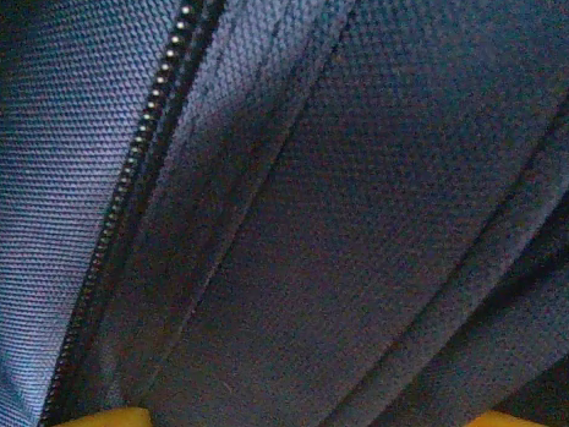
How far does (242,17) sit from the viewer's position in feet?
0.23

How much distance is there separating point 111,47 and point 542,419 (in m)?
0.09

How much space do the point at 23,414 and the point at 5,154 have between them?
0.167 ft

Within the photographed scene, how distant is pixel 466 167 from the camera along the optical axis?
2.53 inches

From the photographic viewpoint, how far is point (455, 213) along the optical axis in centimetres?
6.5

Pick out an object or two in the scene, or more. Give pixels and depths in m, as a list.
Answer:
- closed zip (142, 133): 0.075 m

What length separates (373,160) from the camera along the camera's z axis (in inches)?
2.67

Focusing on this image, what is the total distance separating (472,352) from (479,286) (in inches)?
0.41

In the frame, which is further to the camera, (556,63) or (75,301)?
(75,301)

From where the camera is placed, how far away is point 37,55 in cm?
8.1

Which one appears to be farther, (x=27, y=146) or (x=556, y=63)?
(x=27, y=146)

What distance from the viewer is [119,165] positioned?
77 mm

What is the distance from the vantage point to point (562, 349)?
0.213ft

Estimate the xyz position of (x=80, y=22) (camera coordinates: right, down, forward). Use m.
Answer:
(-0.032, -0.030, 0.078)

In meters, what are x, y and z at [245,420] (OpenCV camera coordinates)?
(-0.007, 0.035, 0.079)

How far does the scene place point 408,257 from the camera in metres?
0.07

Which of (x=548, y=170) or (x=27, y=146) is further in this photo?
(x=27, y=146)
